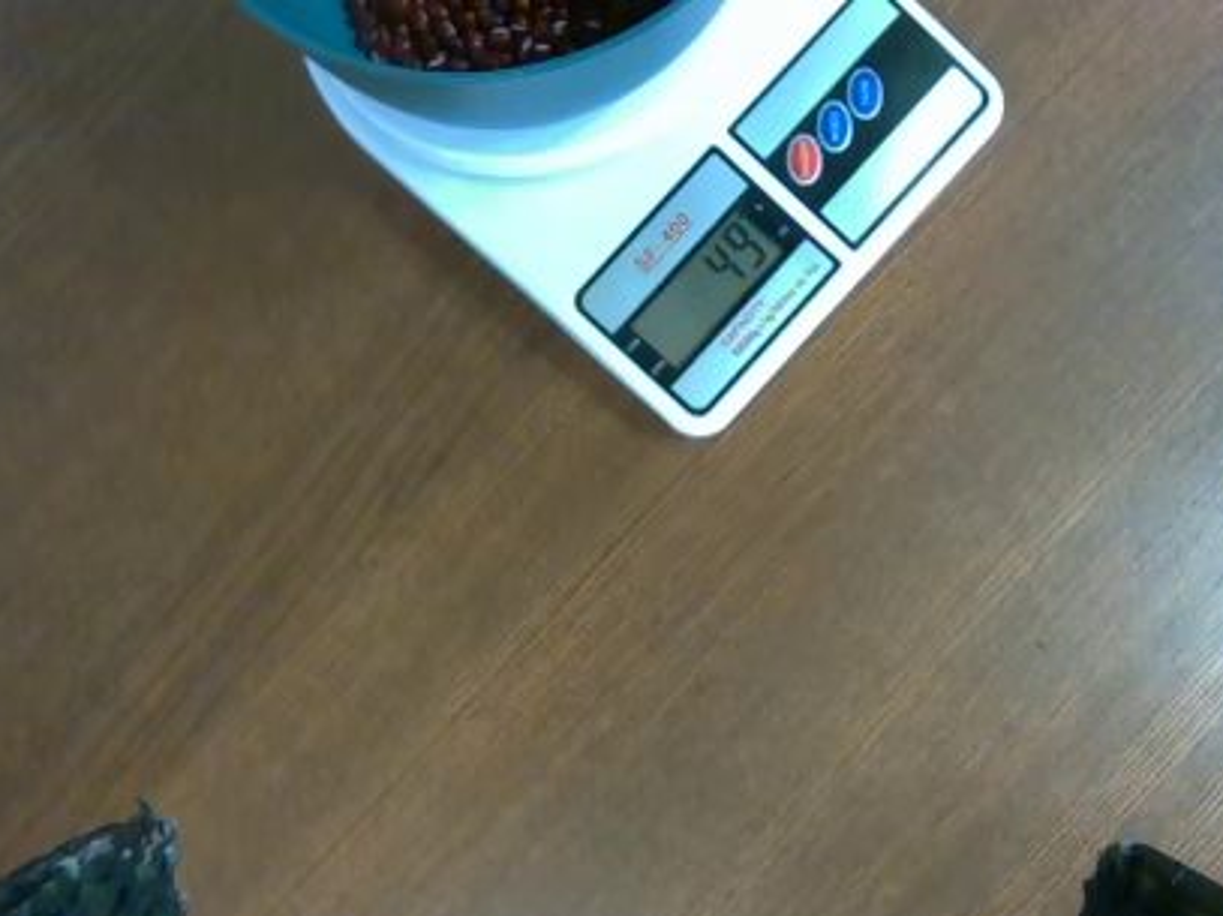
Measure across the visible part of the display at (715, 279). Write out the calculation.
Actual span ≈ 5.1 cm
Endpoints: (653, 347), (762, 230)
Span in pixels = √((762 - 653)² + (347 - 230)²) = 160 px
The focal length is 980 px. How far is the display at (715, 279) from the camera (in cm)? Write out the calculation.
Distance = focal length × actual span / span in pixels = 980 × 5.1 / 160 = 31.2 cm
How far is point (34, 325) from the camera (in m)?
0.34
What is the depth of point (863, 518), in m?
0.32
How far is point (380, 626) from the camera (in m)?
0.33
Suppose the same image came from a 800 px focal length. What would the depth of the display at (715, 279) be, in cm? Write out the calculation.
Distance = focal length × actual span / span in pixels = 800 × 5.1 / 160 = 25.5 cm
